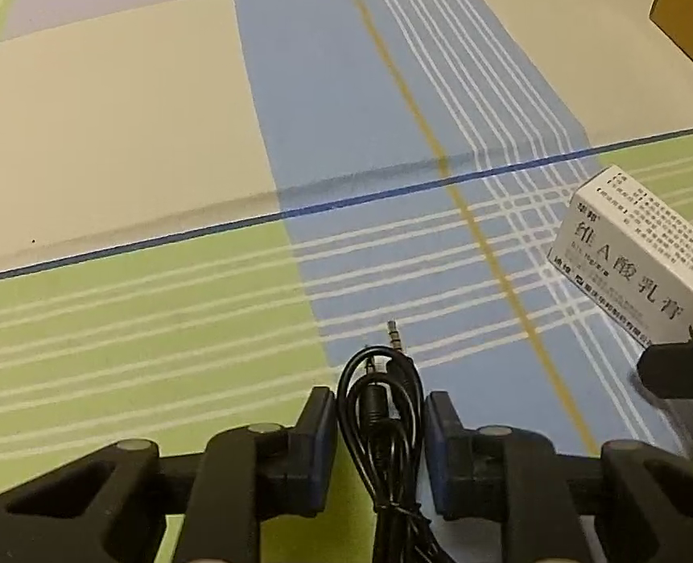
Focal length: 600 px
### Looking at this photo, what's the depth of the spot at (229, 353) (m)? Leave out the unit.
0.190

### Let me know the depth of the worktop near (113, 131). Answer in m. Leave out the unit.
0.244

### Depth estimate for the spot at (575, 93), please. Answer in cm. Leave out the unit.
27.2

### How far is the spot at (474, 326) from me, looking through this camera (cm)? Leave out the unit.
19.9

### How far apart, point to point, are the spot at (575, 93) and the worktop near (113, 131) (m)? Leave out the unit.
0.219

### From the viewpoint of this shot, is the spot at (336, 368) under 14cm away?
No.

